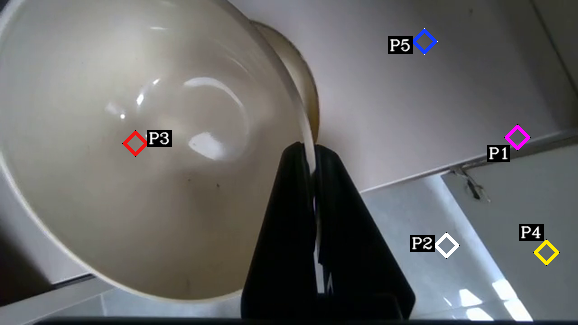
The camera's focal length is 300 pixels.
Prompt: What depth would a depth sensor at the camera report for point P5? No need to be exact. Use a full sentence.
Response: From the viewpoint of this photo, point P5 is 201 millimeters away.

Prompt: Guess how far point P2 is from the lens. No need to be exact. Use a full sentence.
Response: The photo places point P2 at a depth of 542 millimeters.

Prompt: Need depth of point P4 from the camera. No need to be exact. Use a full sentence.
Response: In this image, the depth of point P4 is roughly 267 millimeters.

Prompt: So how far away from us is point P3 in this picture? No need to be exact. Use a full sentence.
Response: From the look of it, point P3 is 201 millimeters from the camera.

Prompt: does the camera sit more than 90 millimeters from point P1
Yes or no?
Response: yes

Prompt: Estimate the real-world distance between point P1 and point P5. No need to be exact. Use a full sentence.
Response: The estimated distance from point P5 to point P1 is 86 millimeters.

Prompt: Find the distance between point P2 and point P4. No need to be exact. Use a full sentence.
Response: Point P2 and point P4 sit about 289 millimeters from each other.

